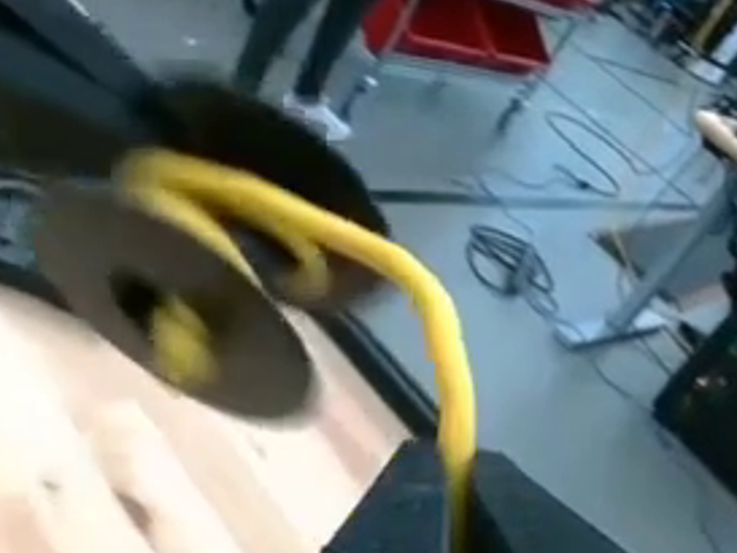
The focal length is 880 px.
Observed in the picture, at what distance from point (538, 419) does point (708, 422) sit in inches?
23.33

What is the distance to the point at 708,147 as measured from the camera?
234.3 cm

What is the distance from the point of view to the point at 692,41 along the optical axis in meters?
4.678

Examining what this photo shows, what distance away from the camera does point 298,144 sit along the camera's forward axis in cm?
17.0

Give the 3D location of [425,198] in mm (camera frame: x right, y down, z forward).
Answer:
(192, -261, 2999)

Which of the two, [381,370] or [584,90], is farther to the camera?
[584,90]

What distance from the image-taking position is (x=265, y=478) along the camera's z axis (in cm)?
49.6

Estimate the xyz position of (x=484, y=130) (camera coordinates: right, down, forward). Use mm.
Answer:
(512, -637, 3911)

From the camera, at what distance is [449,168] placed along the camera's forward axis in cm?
329.9

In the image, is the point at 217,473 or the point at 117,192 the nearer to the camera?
the point at 117,192

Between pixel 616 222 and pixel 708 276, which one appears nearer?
pixel 708 276

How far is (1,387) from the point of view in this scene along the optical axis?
452 mm

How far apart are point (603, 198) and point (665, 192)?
569mm

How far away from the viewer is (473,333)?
7.951 ft

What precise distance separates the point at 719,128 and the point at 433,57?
4.355ft

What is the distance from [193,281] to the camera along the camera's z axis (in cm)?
15.8

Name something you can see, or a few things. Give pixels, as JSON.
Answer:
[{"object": "cord", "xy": [454, 403]}]

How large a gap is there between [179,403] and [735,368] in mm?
2241
